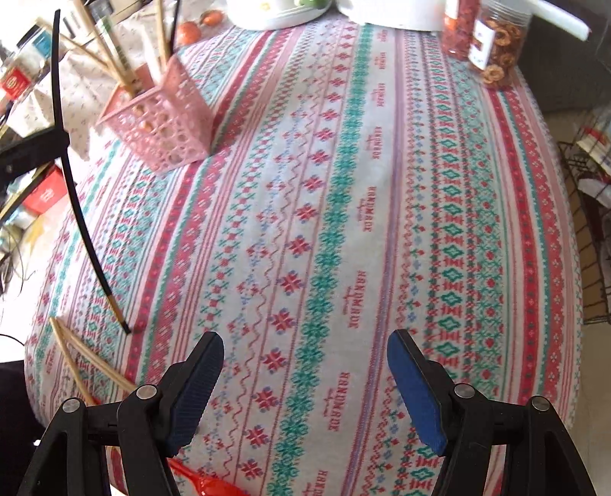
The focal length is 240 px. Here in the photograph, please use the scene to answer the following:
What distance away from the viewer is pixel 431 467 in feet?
0.451

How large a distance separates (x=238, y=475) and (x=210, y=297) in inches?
5.63

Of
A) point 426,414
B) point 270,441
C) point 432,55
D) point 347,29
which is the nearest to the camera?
point 426,414

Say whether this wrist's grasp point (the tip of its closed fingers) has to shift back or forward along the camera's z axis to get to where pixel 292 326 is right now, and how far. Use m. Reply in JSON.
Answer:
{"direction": "forward", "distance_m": 0.065}

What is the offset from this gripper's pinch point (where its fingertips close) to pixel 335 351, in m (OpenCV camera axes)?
(0.018, 0.028, 0.054)

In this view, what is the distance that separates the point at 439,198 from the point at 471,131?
0.320ft

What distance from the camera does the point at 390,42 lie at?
29.2 centimetres

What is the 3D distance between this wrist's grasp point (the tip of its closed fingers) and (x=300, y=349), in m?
0.065

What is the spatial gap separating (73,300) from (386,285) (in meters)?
0.327

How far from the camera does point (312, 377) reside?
0.179 m

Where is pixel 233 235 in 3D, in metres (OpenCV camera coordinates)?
(-0.060, -0.018, 0.228)

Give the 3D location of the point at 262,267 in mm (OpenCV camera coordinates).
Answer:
(-34, 8, 214)

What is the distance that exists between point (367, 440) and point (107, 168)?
0.416m

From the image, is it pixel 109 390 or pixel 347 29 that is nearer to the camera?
pixel 109 390

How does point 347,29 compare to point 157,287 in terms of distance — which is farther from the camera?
point 347,29

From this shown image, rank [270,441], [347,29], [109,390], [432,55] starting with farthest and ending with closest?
[347,29] → [432,55] → [109,390] → [270,441]

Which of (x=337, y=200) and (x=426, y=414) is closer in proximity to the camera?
(x=426, y=414)

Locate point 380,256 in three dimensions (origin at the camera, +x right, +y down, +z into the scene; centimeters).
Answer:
(5.4, 0.0, 20.2)

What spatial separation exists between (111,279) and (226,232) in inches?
5.43

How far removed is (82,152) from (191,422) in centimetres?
81.3

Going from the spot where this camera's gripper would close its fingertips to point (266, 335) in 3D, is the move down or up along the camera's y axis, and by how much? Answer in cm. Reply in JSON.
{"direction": "down", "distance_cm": 2.0}

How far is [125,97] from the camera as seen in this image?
0.209m

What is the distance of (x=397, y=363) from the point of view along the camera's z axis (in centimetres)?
10.2

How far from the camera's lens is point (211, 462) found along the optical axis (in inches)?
6.40

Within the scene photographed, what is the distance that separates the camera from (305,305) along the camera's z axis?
19.9cm

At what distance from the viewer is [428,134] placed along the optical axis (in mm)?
233

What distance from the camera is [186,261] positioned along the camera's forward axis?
227 mm
